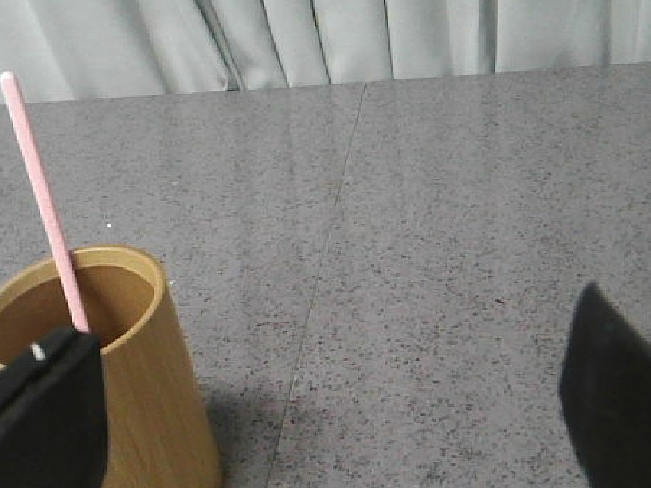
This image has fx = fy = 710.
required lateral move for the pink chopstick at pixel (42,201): left
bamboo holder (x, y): (156,426)
